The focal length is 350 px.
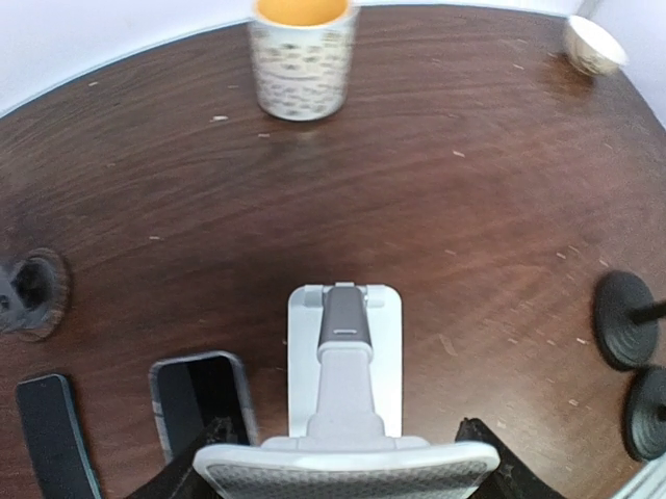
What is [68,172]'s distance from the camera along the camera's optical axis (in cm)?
29.7

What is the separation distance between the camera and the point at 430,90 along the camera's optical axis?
36.9 centimetres

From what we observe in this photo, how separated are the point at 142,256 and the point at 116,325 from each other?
6.6 cm

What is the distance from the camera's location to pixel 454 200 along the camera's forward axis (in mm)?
322

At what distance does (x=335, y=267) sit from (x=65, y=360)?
0.862ft

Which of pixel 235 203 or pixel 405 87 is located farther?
pixel 405 87

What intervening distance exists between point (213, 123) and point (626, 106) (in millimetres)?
649

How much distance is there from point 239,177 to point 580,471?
43.7 centimetres

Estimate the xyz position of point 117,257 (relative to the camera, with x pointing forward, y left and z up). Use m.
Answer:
(0.275, 0.204, 0.002)

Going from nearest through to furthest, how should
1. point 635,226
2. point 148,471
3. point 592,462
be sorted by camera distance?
point 148,471
point 592,462
point 635,226

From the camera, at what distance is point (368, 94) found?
358 millimetres

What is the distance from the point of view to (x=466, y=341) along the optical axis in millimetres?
279

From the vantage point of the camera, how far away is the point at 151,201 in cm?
29.5

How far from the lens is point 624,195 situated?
14.04 inches

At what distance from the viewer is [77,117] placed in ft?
1.055

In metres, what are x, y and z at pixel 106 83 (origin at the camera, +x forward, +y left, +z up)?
(0.341, 0.302, 0.226)

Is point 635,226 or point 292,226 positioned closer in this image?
point 292,226

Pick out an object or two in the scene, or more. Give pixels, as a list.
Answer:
- white phone stand [342, 359]
